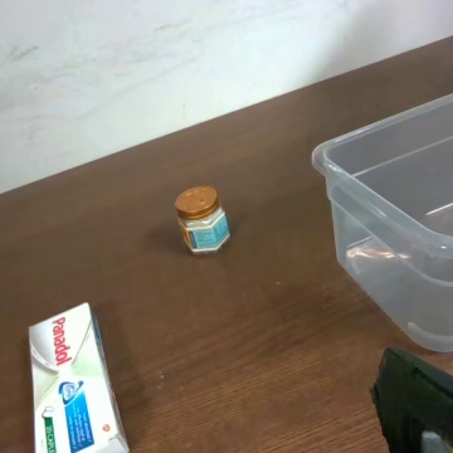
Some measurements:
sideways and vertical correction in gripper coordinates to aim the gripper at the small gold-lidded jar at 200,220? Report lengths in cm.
1.6 cm right / 8.2 cm down

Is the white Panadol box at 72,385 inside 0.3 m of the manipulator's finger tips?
yes

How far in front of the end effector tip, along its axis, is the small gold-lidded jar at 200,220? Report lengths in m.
0.257 m

